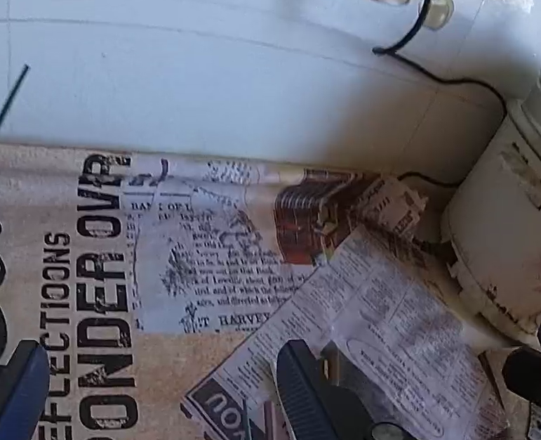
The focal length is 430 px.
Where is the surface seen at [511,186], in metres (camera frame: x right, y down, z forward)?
(0.267, -0.038, 0.419)

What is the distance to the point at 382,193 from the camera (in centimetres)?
50.8

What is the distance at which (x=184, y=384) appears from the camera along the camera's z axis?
30.1cm

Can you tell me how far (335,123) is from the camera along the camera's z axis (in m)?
0.453

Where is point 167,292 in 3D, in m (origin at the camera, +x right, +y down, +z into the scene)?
(-0.086, 0.061, 0.352)

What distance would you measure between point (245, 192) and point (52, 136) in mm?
209

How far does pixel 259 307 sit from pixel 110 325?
0.132 meters

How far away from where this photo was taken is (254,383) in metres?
0.323

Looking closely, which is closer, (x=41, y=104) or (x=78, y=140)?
(x=41, y=104)

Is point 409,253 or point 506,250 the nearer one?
point 506,250

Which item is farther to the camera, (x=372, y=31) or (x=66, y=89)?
(x=372, y=31)

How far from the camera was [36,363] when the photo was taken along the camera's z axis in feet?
0.313

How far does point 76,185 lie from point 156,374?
0.655ft

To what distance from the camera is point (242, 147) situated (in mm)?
437

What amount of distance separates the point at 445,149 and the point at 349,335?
290 millimetres

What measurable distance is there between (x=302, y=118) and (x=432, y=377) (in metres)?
0.292

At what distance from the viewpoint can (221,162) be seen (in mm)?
411

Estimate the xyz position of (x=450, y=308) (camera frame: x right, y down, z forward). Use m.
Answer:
(0.221, 0.100, 0.481)

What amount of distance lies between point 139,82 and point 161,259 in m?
0.157

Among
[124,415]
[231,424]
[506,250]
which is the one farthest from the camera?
[506,250]

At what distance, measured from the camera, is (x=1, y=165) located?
31.5 centimetres

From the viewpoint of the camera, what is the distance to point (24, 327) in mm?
278

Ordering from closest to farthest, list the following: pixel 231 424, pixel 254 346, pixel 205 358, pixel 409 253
1. pixel 231 424
2. pixel 205 358
3. pixel 254 346
4. pixel 409 253
